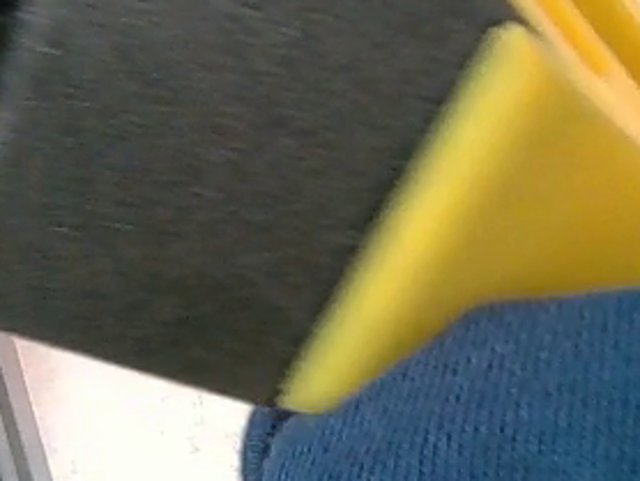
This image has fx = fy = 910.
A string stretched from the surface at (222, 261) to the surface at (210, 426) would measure thirty-five centimetres.
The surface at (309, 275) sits seven centimetres from the camera.
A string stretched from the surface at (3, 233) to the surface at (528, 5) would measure four centimetres.
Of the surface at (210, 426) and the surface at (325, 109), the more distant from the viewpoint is the surface at (210, 426).
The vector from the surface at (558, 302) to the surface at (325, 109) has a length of two centimetres.
